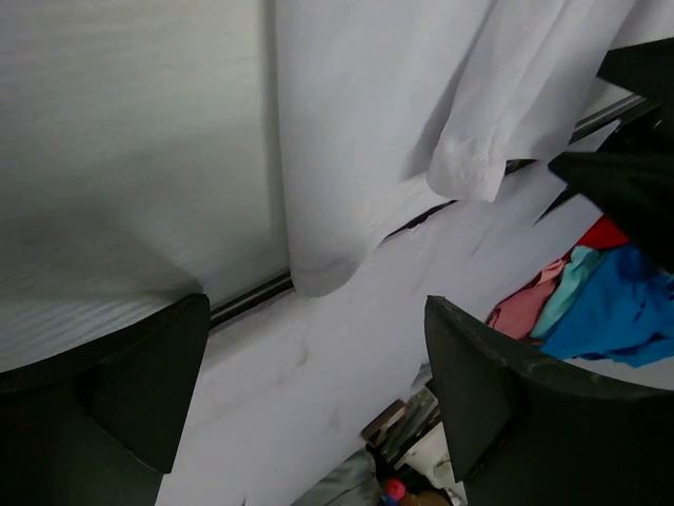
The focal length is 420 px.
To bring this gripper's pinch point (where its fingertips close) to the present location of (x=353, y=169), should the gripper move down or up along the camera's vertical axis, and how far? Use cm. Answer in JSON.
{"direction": "up", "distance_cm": 4.9}

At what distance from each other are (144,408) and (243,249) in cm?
6.1

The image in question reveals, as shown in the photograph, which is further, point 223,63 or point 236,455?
point 236,455

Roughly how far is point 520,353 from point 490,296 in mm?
466

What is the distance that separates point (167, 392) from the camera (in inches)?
4.45

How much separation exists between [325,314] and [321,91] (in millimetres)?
132

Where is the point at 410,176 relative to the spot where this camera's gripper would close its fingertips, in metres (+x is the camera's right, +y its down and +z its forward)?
(0.041, -0.052, 0.031)

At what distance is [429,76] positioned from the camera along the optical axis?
0.142 m

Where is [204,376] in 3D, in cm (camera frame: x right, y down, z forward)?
(-5.5, 5.3, 18.4)

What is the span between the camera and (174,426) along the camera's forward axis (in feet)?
0.387

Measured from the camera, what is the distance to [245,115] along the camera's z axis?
10.7cm

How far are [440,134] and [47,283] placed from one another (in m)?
0.142

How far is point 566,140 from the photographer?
0.234 meters

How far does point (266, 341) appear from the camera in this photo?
7.85 inches

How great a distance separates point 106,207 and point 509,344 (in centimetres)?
10.1

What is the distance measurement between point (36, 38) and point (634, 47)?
25.8 cm

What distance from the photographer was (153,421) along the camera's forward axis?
104 mm

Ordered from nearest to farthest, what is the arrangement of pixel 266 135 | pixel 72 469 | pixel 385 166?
pixel 72 469, pixel 266 135, pixel 385 166

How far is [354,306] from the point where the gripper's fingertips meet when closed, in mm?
94

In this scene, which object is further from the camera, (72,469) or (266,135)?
(266,135)

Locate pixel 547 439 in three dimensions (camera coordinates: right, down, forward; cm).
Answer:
(3.4, 2.8, 6.3)

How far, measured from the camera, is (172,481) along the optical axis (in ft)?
0.838

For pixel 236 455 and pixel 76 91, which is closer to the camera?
pixel 76 91

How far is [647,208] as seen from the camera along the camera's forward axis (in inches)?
7.69

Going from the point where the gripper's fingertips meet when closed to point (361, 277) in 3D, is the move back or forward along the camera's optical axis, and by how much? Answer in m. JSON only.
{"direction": "forward", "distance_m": 0.068}

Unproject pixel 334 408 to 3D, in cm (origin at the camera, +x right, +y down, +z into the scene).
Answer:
(0.5, 14.7, 40.2)

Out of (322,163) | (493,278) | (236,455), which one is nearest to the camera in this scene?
(322,163)
